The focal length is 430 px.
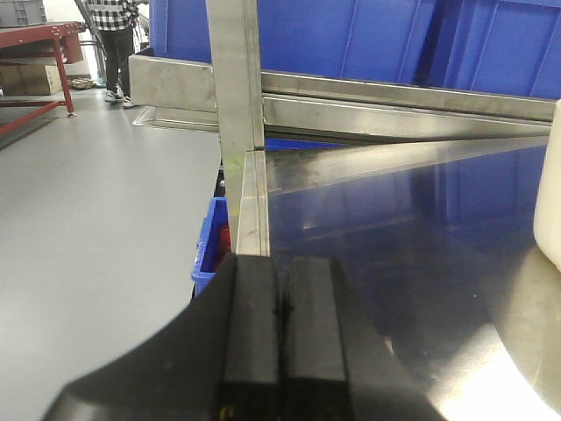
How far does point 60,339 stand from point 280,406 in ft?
4.513

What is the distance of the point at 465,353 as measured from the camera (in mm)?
254

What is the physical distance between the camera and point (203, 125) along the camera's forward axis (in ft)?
2.150

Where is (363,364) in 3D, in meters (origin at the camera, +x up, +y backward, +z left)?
(-0.029, -0.073, -0.016)

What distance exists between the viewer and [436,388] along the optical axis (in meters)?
0.244

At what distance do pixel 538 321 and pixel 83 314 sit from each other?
1.308 meters

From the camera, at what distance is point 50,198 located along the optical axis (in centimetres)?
206.5

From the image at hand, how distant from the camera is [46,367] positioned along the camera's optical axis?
3.967 ft

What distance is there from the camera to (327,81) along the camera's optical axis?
633 mm

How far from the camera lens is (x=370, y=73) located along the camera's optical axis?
727mm

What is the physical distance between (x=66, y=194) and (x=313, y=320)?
2256 millimetres

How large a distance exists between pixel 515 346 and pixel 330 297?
10.05 inches

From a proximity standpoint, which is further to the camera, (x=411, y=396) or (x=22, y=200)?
(x=22, y=200)

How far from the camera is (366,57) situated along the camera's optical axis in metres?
0.716

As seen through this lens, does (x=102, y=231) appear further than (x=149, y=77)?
Yes

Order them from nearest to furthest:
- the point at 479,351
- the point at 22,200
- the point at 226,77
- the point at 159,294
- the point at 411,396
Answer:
the point at 411,396
the point at 479,351
the point at 226,77
the point at 159,294
the point at 22,200

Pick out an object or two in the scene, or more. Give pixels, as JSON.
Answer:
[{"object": "person", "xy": [115, 39]}]

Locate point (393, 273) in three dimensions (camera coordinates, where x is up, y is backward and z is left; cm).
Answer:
(-6.1, -32.4, -9.2)
